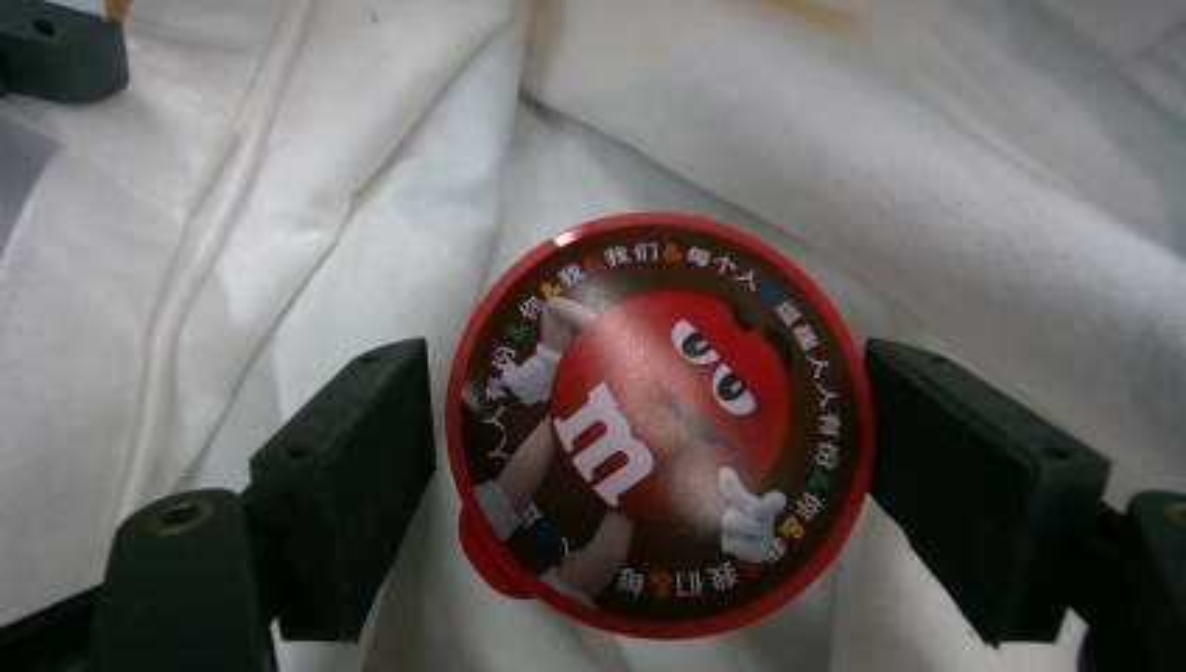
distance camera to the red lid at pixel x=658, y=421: 3.4 inches
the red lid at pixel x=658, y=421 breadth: 2.5 inches
